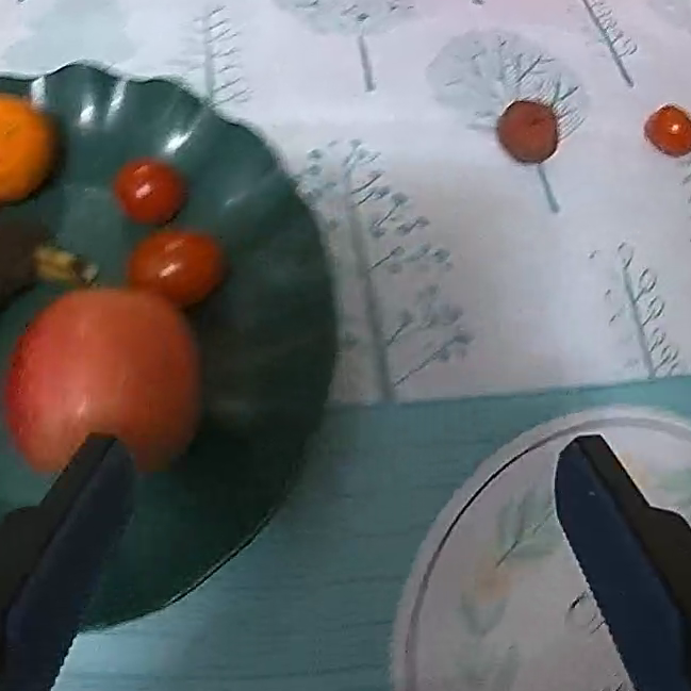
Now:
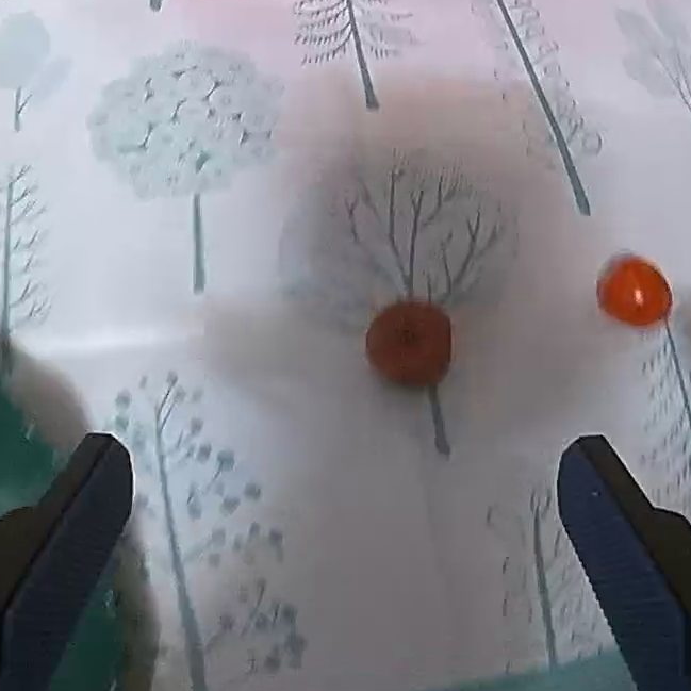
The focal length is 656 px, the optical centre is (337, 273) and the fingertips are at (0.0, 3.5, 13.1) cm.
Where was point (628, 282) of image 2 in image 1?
[669, 119]
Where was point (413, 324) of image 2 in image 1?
[536, 116]
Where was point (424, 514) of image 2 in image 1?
[546, 250]
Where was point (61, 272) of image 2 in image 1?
[256, 72]
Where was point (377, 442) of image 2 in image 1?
[509, 197]
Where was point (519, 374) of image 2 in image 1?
[599, 170]
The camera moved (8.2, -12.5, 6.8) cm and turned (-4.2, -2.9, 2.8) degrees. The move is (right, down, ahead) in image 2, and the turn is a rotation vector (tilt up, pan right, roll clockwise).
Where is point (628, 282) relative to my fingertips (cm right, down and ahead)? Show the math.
In image 1: (669, 119)
Lens distortion: too large to triangulate
Depth ~ 24.2 cm
Right of the camera ~ 11.5 cm
Down from the camera ~ 0.3 cm
From the fingertips = (right, down, depth) - fingertips = (11.5, 0.3, 24.2) - (0.0, 3.5, 13.1) = (11.5, -3.2, 11.1) cm
Would closing now pinch that exact spot? no
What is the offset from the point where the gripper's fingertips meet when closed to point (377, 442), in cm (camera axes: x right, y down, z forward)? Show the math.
In image 1: (509, 197)
Lens distortion: small
Without the rotation = (509, 197) rotated by (4.2, 2.9, -2.8) degrees = (542, 137)
Disparity in y = 137 - 442 = -305 px
Pixels from centre = 137 - 273 = -136 px
Depth = (focal length * move down - pixels from centre * move ahead) / disparity = (656 * (-12.5) - (-136) * 6.8) / (-305) = (-8200 - (-924.8)) / (-305) = -7275.2 / (-305) = 23.9 cm
Right of the camera = (x - centre x) * depth / focal length = (377 - 337) * 23.9 / 656 = 1.5 cm
Down from the camera = (y - centre y) * depth / focal length = (442 - 273) * 23.9 / 656 = 6.2 cm
From the fingertips = (right, down, depth) - fingertips = (1.5, 6.2, 23.9) - (0.0, 3.5, 13.1) = (1.5, 2.7, 10.8) cm
Would closing now pinch that exact spot? no
